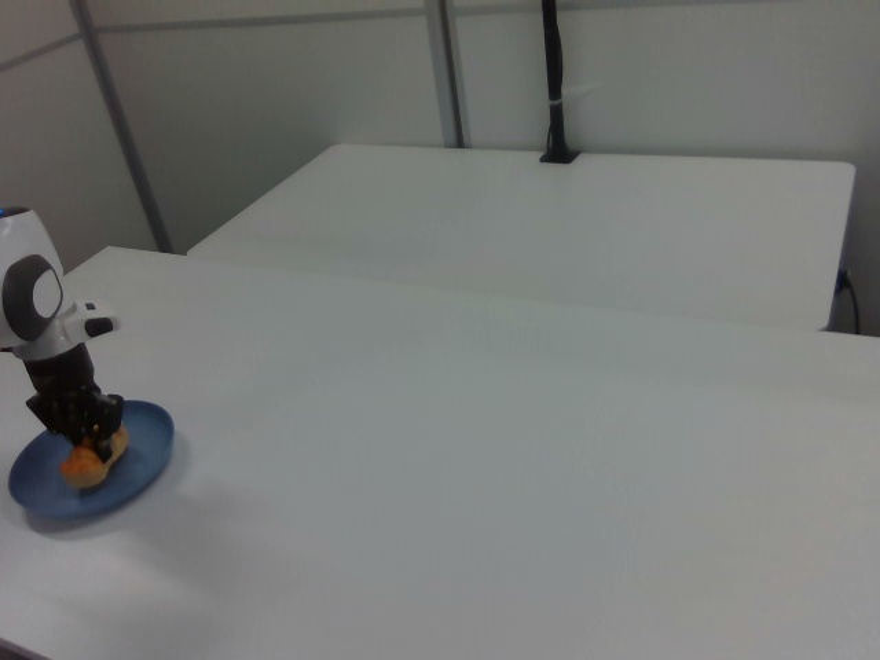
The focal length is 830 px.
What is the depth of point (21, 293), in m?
0.89
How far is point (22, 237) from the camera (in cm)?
94.5
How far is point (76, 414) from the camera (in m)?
1.08
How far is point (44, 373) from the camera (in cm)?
102.9
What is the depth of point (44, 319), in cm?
92.5
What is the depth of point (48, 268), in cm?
94.6
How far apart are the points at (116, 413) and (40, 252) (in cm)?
23.7
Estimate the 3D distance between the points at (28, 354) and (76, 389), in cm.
8.0
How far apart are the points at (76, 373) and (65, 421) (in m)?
0.09
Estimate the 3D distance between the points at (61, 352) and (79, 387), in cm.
5.1
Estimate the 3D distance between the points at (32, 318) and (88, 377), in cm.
17.6
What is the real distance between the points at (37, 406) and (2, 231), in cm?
27.5
